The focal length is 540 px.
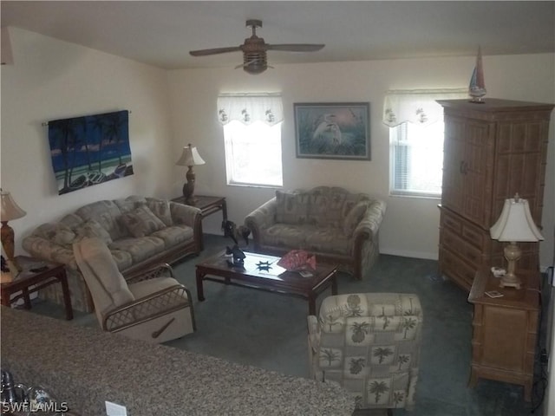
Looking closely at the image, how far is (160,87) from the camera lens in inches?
306

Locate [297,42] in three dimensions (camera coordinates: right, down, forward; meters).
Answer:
(0.21, -1.69, 5.54)

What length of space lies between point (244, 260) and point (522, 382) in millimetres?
2833

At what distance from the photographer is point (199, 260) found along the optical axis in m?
7.00

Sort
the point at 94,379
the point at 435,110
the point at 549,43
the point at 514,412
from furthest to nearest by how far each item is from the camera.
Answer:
the point at 435,110 > the point at 549,43 > the point at 514,412 > the point at 94,379

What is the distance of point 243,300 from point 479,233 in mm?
2497

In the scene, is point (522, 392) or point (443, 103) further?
point (443, 103)

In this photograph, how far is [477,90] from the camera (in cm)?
512

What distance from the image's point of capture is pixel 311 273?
5.26 meters

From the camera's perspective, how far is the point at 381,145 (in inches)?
262

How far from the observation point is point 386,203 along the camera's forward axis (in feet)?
22.2

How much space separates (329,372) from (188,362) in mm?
1829

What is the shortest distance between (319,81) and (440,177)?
1.91m

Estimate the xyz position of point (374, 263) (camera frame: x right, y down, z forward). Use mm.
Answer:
(1176, 681, 6582)

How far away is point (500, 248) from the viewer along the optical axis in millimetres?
5082

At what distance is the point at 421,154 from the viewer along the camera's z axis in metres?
6.52

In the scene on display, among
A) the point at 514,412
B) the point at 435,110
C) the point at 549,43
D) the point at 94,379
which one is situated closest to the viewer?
the point at 94,379

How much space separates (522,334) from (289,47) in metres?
2.77

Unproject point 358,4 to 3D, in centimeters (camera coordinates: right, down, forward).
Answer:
(62, -155, 412)

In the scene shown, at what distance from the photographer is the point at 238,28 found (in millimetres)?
5156

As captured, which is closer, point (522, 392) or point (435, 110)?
point (522, 392)

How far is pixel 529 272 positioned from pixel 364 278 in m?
2.20

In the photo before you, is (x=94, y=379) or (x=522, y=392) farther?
(x=522, y=392)
